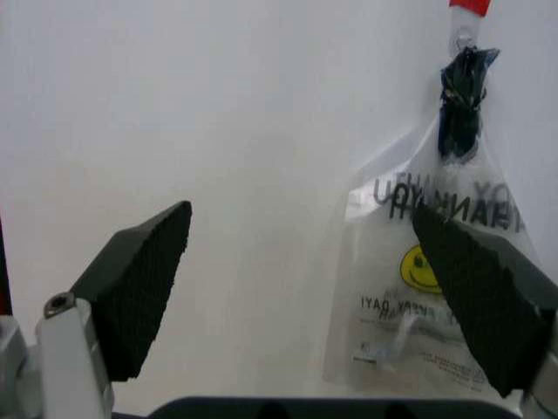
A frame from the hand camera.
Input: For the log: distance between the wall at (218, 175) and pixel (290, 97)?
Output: 156 mm
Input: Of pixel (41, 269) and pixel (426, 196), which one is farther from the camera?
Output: pixel (41, 269)
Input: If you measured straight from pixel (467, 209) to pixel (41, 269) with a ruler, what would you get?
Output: 757 mm
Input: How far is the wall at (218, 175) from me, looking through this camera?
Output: 487 mm
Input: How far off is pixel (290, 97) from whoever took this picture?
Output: 460 mm
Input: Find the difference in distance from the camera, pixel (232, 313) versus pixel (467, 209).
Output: 85 mm
